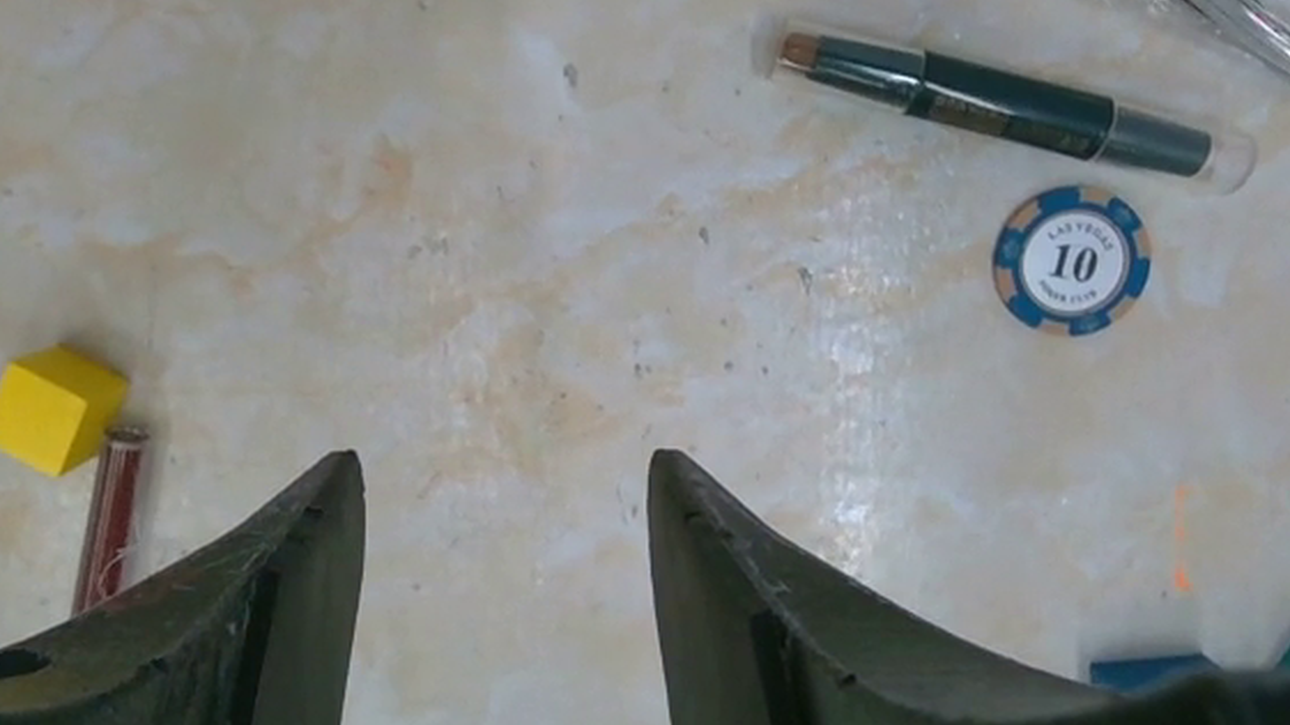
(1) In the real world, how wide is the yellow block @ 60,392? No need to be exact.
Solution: 0.03 m.
